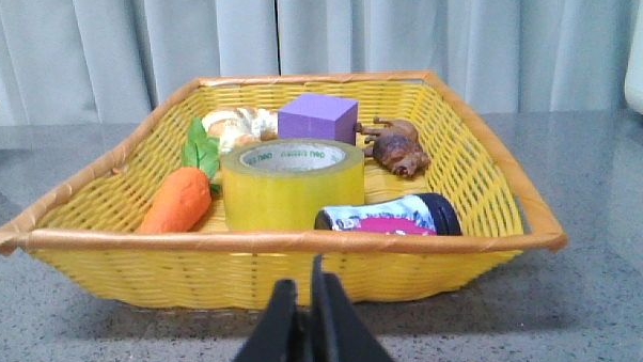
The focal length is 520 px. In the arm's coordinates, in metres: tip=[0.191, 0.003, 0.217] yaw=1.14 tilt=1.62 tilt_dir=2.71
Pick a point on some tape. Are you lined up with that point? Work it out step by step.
Tape: at (278, 181)
Where the gripper would land if lowered vertically: below the picture
Error right in the picture ≈ -0.022 m
Error up in the picture ≈ 0.237 m
Picture right, in the arm's axes = (cos(yaw), sin(yaw)) = (cos(1.14), sin(1.14)) = (0.418, 0.909)
Picture up, in the arm's axes = (-sin(yaw), cos(yaw)) = (-0.909, 0.418)
Move = error right × picture right + error up × picture up = -0.022 × (0.418, 0.909) + 0.237 × (-0.909, 0.418) = (-0.225, 0.079) m
Goal = tip + move = (0.191, 0.003) + (-0.225, 0.079) = (-0.034, 0.082) m
Distance to move = √((-0.225)² + 0.079²) = 0.238 m
Lined up (within 0.02 m)? 0.238 ≥ 0.02, so no
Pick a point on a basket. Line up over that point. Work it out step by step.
Basket: at (134, 263)
Where the gripper would land if lowered vertically: below the picture
Error right in the picture ≈ -0.094 m
Error up in the picture ≈ 0.144 m
Picture right, in the arm's axes = (cos(yaw), sin(yaw)) = (cos(1.14), sin(1.14)) = (0.418, 0.909)
Picture up, in the arm's axes = (-sin(yaw), cos(yaw)) = (-0.909, 0.418)
Move = error right × picture right + error up × picture up = -0.094 × (0.418, 0.909) + 0.144 × (-0.909, 0.418) = (-0.170, -0.025) m
Goal = tip + move = (0.191, 0.003) + (-0.170, -0.025) = (0.021, -0.022) m
Distance to move = √((-0.170)² + (-0.025)²) = 0.172 m
Lined up before moving (within 0.02 m)? 0.172 ≥ 0.02, so no
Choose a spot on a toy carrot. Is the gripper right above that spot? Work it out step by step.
Toy carrot: at (181, 202)
Where the gripper would land if lowered vertically: below the picture
Error right in the picture ≈ -0.097 m
Error up in the picture ≈ 0.260 m
Picture right, in the arm's axes = (cos(yaw), sin(yaw)) = (cos(1.14), sin(1.14)) = (0.418, 0.909)
Picture up, in the arm's axes = (-sin(yaw), cos(yaw)) = (-0.909, 0.418)
Move = error right × picture right + error up × picture up = -0.097 × (0.418, 0.909) + 0.260 × (-0.909, 0.418) = (-0.277, 0.021) m
Goal = tip + move = (0.191, 0.003) + (-0.277, 0.021) = (-0.086, 0.024) m
Distance to move = √((-0.277)² + 0.021²) = 0.278 m
Lined up (within 0.02 m)? 0.278 ≥ 0.02, so no
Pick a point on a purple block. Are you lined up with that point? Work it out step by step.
Purple block: at (316, 115)
Where the gripper would land if lowered vertically: below the picture
Error right in the picture ≈ 0.009 m
Error up in the picture ≈ 0.374 m
Picture right, in the arm's axes = (cos(yaw), sin(yaw)) = (cos(1.14), sin(1.14)) = (0.418, 0.909)
Picture up, in the arm's axes = (-sin(yaw), cos(yaw)) = (-0.909, 0.418)
Move = error right × picture right + error up × picture up = 0.009 × (0.418, 0.909) + 0.374 × (-0.909, 0.418) = (-0.336, 0.165) m
Goal = tip + move = (0.191, 0.003) + (-0.336, 0.165) = (-0.145, 0.168) m
Distance to move = √((-0.336)² + 0.165²) = 0.374 m
Lined up (within 0.02 m)? 0.374 ≥ 0.02, so no
